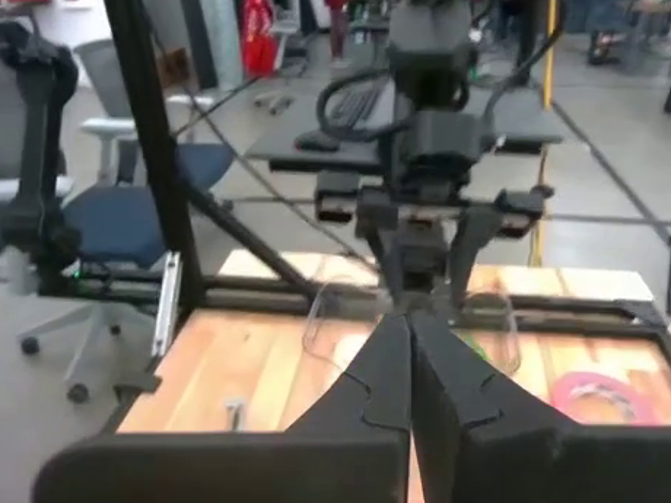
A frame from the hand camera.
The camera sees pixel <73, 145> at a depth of 3.45 m.
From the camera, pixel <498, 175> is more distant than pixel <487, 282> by 2.49 m.
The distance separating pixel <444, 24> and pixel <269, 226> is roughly 2.52 m.
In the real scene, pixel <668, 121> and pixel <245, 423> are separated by 5.11 m, point to point.
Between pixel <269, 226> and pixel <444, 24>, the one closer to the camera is pixel <444, 24>.
